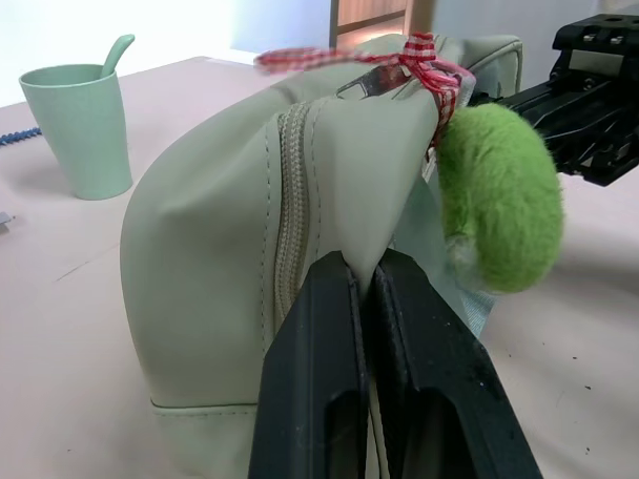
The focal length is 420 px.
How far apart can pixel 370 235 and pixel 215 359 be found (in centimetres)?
6.4

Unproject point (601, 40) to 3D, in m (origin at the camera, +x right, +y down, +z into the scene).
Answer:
(0.114, -0.080, 0.165)

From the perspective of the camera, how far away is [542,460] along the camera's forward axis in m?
0.192

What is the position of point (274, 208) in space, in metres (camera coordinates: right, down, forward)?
(-0.011, -0.008, 0.107)

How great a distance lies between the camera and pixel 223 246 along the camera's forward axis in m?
0.111

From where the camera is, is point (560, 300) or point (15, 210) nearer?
point (560, 300)

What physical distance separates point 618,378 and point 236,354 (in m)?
0.225

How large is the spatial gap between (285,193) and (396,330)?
0.052 meters

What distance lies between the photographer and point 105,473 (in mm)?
184

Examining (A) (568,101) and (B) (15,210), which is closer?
(A) (568,101)

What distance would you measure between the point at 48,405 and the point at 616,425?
28.9cm

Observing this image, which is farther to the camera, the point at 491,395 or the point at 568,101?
the point at 568,101

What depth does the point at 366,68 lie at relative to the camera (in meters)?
0.128

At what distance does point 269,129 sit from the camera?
4.25 inches

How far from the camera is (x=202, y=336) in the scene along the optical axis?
0.119 metres

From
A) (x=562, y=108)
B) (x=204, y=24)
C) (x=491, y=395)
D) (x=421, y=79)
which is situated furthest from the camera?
(x=204, y=24)

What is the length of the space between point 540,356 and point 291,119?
0.707 ft

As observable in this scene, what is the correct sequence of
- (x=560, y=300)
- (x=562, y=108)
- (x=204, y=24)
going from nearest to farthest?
1. (x=562, y=108)
2. (x=560, y=300)
3. (x=204, y=24)

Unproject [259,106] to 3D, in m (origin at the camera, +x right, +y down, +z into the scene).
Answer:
(-0.019, -0.041, 0.128)

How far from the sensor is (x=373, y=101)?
10.6 centimetres

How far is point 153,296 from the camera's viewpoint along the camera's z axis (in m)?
0.118

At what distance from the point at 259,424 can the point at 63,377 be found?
0.218 m

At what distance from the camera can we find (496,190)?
0.320ft
